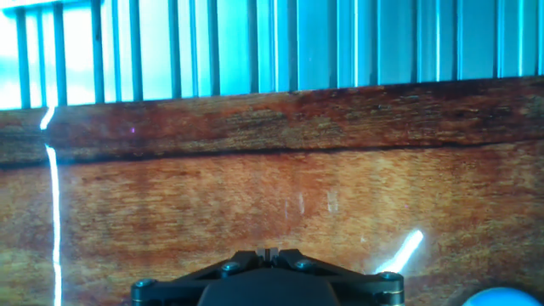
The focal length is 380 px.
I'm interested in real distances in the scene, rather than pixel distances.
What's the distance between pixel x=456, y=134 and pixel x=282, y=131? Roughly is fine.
17 cm
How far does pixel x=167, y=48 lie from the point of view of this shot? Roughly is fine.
39 cm
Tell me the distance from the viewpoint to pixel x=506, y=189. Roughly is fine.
38 cm
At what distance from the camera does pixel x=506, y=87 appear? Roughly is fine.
38 cm
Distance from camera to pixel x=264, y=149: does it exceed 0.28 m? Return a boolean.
True
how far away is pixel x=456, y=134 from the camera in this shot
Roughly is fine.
38 cm
